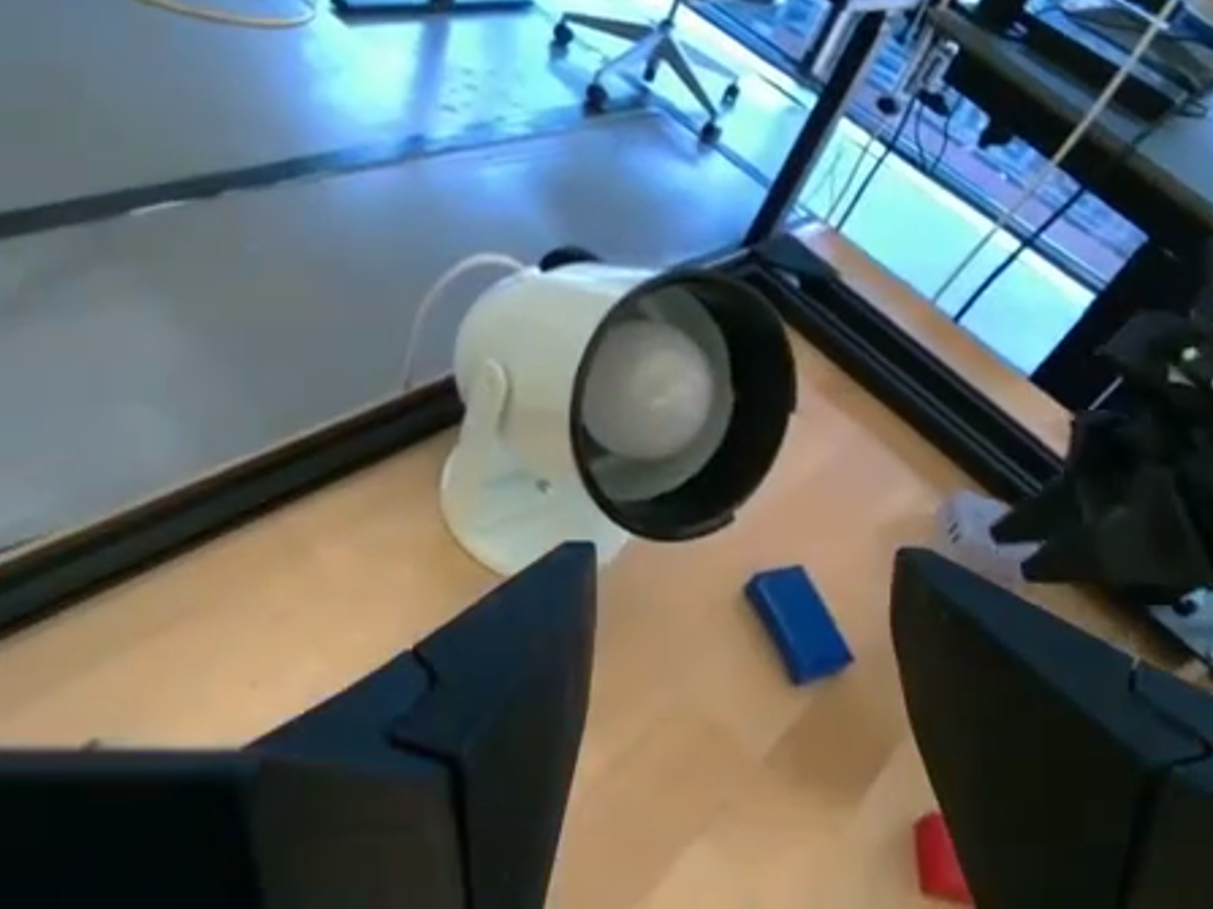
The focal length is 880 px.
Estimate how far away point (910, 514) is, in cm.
59.2
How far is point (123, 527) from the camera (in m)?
0.368
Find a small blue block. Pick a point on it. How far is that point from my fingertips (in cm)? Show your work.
Where the fingertips would meet: pixel (740, 583), depth ≈ 11.0 cm
Small blue block: pixel (788, 601), depth ≈ 47.6 cm
Ahead = object depth − fingertip depth = 47.6 − 11.0 = 36.6 cm
Right of the fingertips ≈ 6.0 cm
Down from the fingertips ≈ 7.4 cm
Distance = √(ahead² + right² + down²) = √(36.6² + 6.0² + 7.4²) = 37.8 cm
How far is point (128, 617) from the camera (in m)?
0.359
